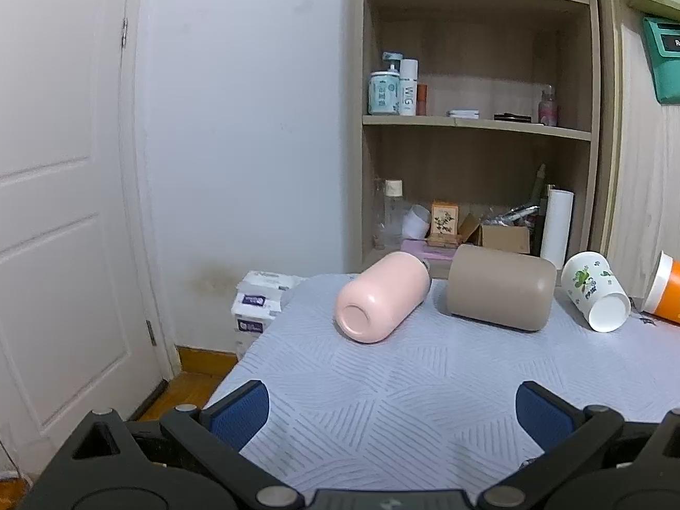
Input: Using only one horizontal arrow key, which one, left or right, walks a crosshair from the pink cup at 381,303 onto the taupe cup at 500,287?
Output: right
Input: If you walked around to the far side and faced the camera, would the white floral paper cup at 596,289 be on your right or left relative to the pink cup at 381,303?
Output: left
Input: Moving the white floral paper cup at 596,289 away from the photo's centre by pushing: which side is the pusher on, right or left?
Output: left
